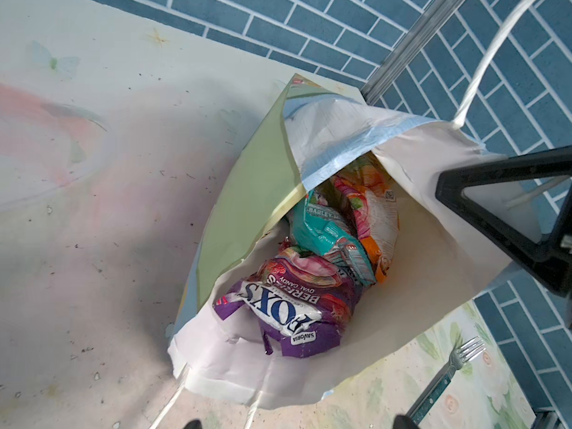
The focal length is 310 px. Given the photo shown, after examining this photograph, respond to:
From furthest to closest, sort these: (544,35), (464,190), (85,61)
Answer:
(544,35) > (85,61) > (464,190)

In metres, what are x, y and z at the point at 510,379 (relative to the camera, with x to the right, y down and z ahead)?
(0.397, 0.273, 0.513)

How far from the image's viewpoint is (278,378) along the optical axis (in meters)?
0.265

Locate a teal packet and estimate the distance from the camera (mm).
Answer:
[322,229], 281 mm

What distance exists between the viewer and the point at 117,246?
0.932ft

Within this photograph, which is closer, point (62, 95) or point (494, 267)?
point (494, 267)

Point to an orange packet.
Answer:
(380, 219)

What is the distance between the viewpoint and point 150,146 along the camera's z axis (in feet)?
1.177

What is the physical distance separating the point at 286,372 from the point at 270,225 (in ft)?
0.564

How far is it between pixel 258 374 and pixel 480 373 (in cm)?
41.3

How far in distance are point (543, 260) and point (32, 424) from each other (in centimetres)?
30.9

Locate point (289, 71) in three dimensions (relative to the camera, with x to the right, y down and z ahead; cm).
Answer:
(0.6, -24.2, 60.9)

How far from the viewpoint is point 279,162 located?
17.4 centimetres

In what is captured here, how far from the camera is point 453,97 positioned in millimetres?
661

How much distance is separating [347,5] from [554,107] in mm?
390

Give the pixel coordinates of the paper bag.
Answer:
(419,283)

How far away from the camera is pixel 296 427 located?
0.913ft

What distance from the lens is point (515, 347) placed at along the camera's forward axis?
57.5 centimetres

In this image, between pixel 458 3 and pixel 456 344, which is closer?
pixel 456 344

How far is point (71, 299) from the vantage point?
244mm
